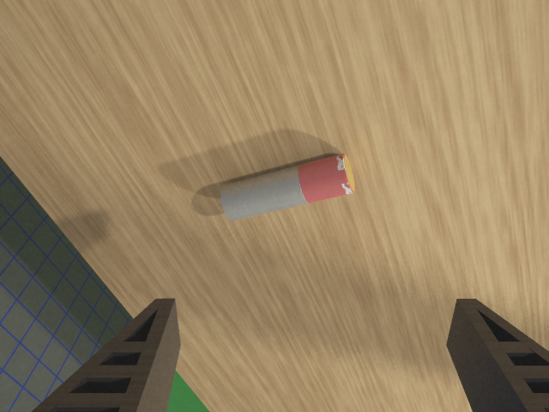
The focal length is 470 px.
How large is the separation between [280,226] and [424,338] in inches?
5.51

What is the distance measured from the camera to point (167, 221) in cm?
29.2

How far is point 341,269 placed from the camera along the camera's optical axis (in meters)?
0.30

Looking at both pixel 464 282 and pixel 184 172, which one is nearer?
pixel 184 172

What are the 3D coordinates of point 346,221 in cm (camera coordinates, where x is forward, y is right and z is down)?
(27.4, 4.2, 0.9)

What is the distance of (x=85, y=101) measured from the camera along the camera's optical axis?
246mm

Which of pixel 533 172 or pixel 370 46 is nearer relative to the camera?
pixel 370 46

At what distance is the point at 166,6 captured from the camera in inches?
8.25

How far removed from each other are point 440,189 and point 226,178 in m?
0.12

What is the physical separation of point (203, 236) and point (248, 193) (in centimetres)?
6.3

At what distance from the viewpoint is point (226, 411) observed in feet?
1.42

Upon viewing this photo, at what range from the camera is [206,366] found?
1.279 feet

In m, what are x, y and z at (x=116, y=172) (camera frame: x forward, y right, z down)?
(0.273, -0.092, -0.020)

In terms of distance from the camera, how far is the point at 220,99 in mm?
235

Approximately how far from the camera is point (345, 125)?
0.23 metres

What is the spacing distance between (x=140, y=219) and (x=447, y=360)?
24.1cm
